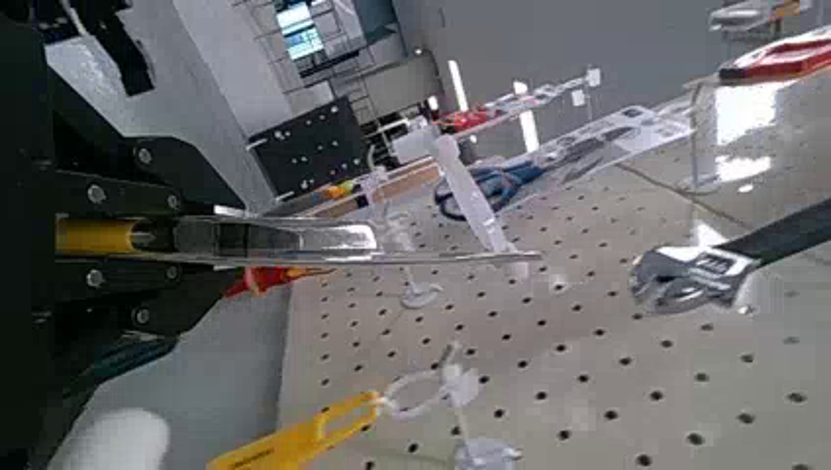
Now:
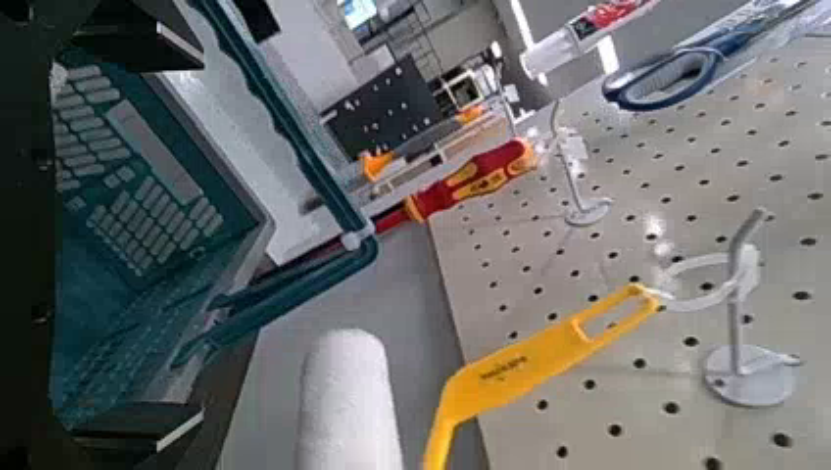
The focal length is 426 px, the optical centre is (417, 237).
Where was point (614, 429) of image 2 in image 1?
out of view
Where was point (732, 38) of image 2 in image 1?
[532, 169]
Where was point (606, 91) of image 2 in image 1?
[437, 195]
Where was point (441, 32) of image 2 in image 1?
[383, 78]
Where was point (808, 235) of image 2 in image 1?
[561, 343]
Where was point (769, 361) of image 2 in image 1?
[502, 454]
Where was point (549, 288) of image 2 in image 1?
[367, 367]
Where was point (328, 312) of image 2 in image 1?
[179, 364]
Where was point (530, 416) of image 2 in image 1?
out of view
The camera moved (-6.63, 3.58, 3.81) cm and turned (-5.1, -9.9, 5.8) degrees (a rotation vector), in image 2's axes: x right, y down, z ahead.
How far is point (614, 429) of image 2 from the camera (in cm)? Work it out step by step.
Match in image 1: out of view, so can't triangulate
Depth ≈ 21.5 cm
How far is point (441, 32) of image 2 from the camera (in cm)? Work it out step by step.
Match in image 1: (383, 78)
Lens distortion: small
Corrected for the turn = (383, 78) rotated by (5.1, 9.9, -5.8) degrees = (438, 34)
Disparity in x = 438 − 441 = -3 px, too small to triangulate
Depth ≈ 546.5 cm
